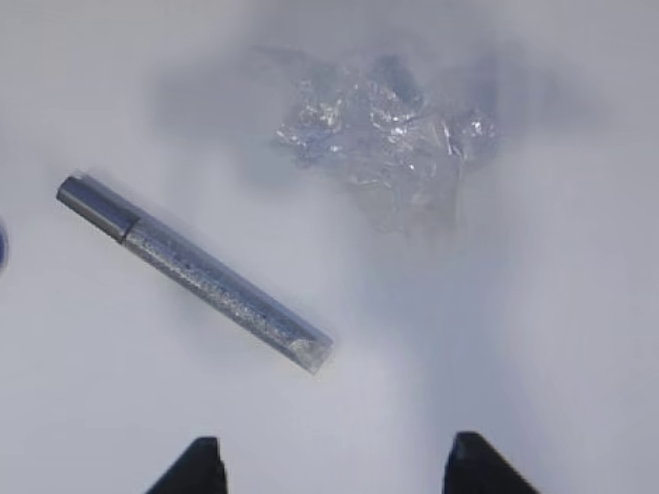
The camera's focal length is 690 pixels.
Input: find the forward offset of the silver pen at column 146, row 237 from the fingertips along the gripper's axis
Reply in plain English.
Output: The remaining forward travel before the fingers are even with the silver pen at column 146, row 237 is 17.5 centimeters.
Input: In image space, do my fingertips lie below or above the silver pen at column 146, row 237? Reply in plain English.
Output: The fingertips appear below the silver pen at column 146, row 237 in the photo.
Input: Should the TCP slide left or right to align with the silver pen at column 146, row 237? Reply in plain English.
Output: With respect to the fingers, the silver pen at column 146, row 237 is located on the left.
